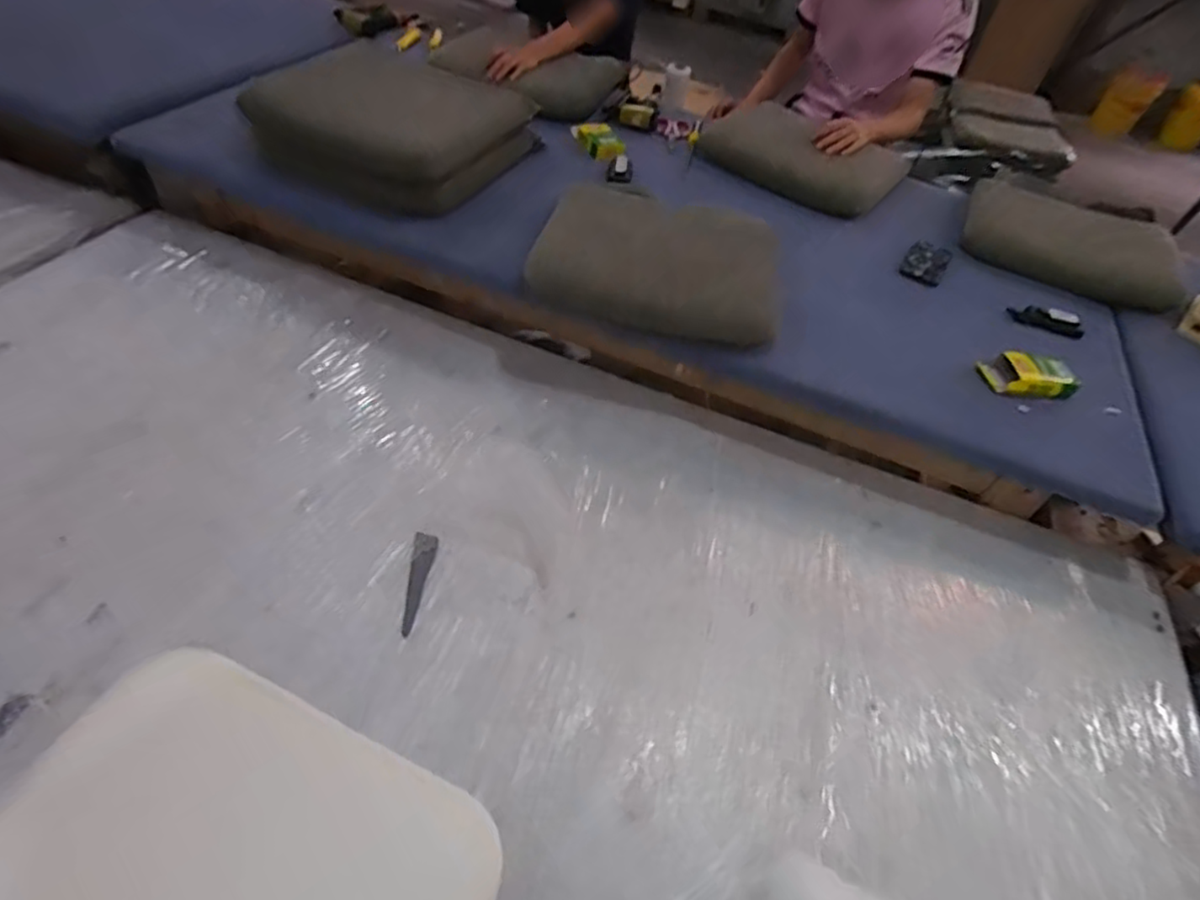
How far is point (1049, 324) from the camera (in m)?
1.31
